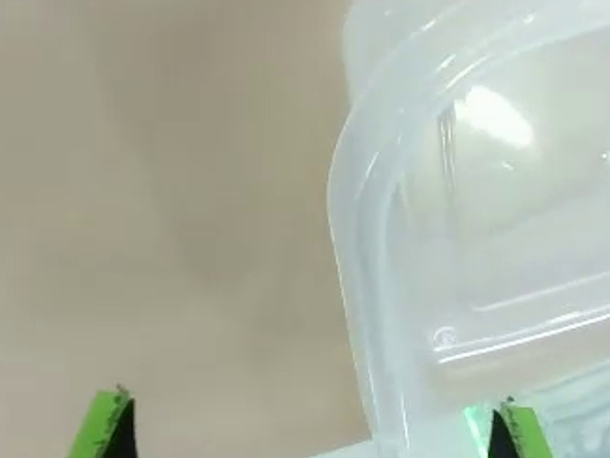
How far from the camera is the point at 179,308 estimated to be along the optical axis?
24.5 cm

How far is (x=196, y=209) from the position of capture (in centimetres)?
22.3

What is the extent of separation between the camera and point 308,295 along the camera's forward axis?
9.89 inches

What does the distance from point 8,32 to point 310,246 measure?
0.12 m

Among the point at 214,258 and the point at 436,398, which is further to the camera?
the point at 436,398

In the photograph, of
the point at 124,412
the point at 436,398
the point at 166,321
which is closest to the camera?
the point at 124,412

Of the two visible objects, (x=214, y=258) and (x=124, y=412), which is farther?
(x=214, y=258)

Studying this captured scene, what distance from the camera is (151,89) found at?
0.20 m

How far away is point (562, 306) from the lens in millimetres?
275

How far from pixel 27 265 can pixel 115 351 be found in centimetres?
5.1

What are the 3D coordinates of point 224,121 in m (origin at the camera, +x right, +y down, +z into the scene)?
(-0.025, -0.033, 0.207)

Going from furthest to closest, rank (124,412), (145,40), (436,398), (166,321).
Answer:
(436,398) → (166,321) → (145,40) → (124,412)

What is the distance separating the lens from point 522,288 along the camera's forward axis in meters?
0.26

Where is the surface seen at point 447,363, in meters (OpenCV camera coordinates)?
(0.061, 0.057, 0.283)

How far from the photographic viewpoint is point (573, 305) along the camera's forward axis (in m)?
0.28

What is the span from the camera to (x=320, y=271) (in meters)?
0.24

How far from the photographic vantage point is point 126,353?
0.25m

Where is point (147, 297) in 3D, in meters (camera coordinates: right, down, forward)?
(-0.057, 0.025, 0.240)

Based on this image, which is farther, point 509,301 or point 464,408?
point 464,408

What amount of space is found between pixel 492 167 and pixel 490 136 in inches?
0.49

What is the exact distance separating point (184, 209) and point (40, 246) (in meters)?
0.05

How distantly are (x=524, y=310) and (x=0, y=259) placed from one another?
205mm
